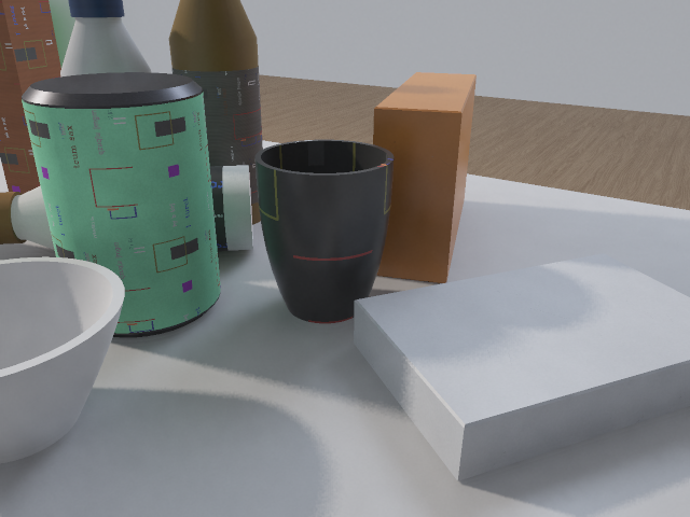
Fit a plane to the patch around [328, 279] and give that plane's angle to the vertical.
About 11°
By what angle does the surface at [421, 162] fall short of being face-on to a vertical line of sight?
About 90°
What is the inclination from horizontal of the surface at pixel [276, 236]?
About 85°
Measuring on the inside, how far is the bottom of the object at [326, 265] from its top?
About 7.5 cm
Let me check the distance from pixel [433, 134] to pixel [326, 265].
About 8.9 cm
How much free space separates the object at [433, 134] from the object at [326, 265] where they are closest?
About 0.9 cm
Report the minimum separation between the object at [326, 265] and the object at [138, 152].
About 2.3 cm
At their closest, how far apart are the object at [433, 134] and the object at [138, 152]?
About 8.3 cm
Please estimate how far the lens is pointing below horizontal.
About 25°
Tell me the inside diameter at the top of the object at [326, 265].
About 5.8 cm
